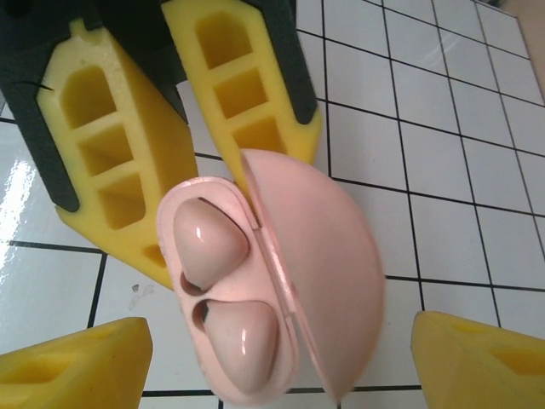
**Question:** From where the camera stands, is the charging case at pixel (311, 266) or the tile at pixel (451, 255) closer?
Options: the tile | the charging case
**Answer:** the charging case

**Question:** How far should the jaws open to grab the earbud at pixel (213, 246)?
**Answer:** 1.6 cm

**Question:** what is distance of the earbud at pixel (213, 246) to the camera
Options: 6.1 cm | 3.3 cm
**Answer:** 6.1 cm

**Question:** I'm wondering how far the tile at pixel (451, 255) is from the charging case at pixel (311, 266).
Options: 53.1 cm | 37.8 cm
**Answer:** 37.8 cm

